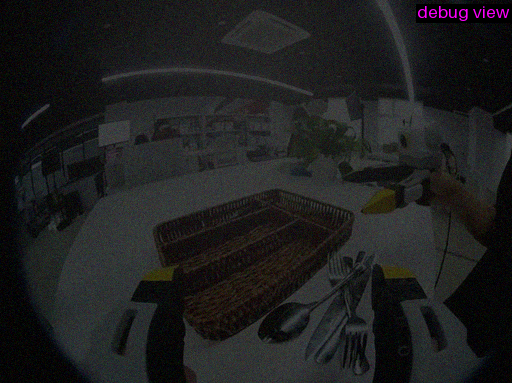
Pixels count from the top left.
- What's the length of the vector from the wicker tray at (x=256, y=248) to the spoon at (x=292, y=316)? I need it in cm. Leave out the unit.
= 12.2
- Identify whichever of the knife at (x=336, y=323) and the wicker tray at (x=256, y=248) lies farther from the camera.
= wicker tray
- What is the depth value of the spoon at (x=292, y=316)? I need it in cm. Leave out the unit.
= 16.4
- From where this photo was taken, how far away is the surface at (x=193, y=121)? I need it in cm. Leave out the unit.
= 379.0
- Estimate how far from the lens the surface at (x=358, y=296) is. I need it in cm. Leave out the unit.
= 18.3
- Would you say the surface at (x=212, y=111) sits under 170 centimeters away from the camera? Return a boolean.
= false
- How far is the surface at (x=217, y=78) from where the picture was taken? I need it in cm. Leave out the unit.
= 332.3
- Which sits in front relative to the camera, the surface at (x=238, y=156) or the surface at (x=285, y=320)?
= surface at (x=285, y=320)
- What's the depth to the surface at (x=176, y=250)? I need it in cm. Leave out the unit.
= 24.3
